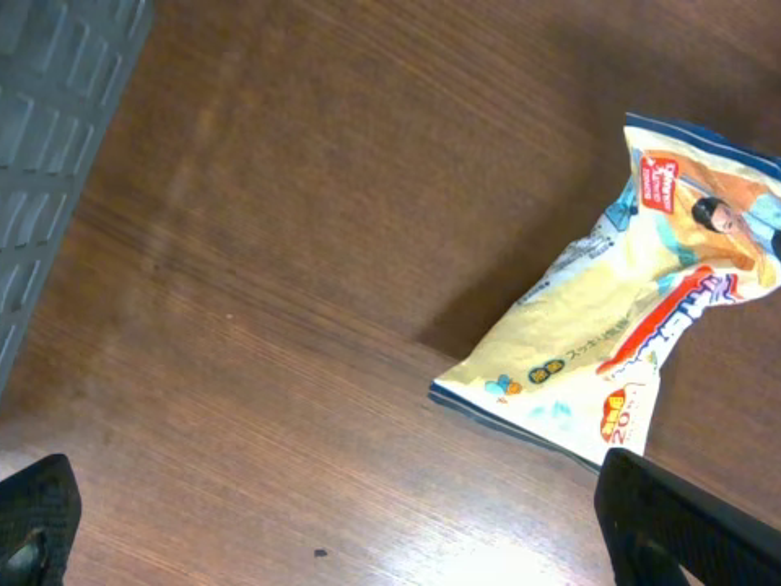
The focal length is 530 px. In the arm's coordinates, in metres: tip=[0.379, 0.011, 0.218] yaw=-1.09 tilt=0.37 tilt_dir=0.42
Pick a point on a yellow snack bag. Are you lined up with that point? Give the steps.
Yellow snack bag: at (718, 227)
Spot straight below the gripper: (330, 317)
Error right in the image ≈ 0.172 m
Error up in the image ≈ 0.053 m
Image right, in the arm's axes = (cos(yaw), sin(yaw)) = (cos(-1.09), sin(-1.09)) = (0.462, -0.887)
Image up, in the arm's axes = (-sin(yaw), cos(yaw)) = (0.887, 0.462)
Move = error right * image right + error up * image up = 0.172 * (0.462, -0.887) + 0.053 * (0.887, 0.462) = (0.126, -0.128) m
Goal = tip + move = (0.379, 0.011) + (0.126, -0.128) = (0.505, -0.117) m
Length of the move = sqrt(0.126^2 + (-0.128)^2) = 0.180 m
Lined up (within 0.02 m)? 0.180 >= 0.02, so no
